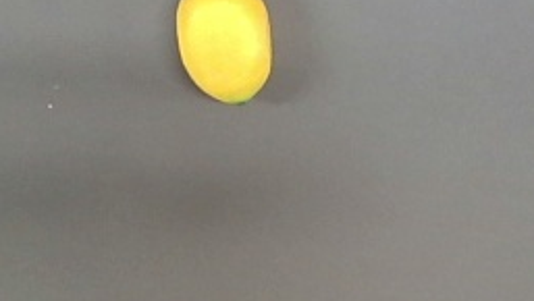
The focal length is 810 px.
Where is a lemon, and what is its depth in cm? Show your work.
Location: (225, 34)
Endpoints: (177, 34), (269, 34)
Span in pixels = 269 - 177 = 92 px
Actual span ≈ 5.9 cm
Distance = focal length · actual span / span in pixels = 810 · 5.9 / 92 = 51.9 cm
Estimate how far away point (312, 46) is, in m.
0.565
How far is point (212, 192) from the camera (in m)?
0.584
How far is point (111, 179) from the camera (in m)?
0.583
